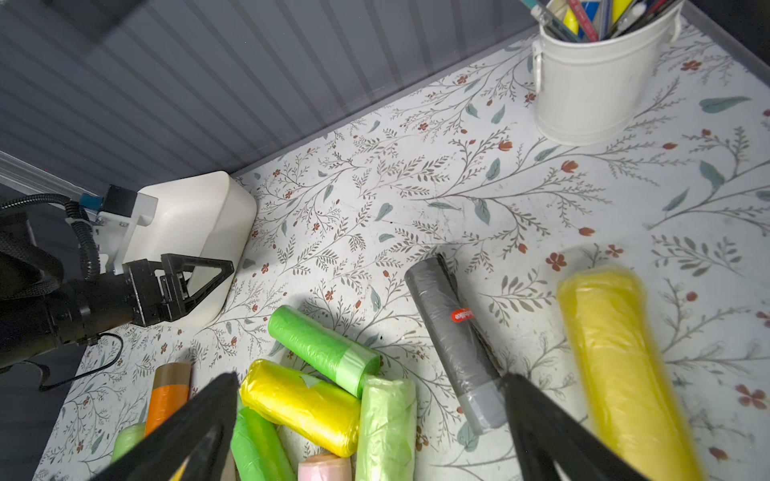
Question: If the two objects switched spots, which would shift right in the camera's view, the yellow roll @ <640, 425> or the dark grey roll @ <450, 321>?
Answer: the dark grey roll

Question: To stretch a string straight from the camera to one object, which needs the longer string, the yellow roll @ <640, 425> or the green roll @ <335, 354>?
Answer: the green roll

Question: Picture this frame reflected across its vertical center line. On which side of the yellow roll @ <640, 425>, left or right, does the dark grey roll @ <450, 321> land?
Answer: right

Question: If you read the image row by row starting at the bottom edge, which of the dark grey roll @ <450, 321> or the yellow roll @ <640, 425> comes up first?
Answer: the yellow roll

